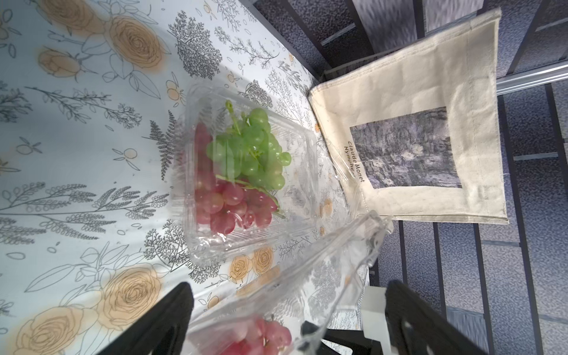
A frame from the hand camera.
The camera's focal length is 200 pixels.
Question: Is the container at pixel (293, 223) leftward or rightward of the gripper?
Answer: right

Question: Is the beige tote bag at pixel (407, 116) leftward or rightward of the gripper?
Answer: right

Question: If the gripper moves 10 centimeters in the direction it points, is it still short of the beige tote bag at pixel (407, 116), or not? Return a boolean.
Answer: true

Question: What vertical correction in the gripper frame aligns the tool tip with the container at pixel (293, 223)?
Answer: 12.8 centimeters down

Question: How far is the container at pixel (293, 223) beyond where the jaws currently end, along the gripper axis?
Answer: about 20.1 centimeters

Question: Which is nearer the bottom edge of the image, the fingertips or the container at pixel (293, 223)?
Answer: the fingertips

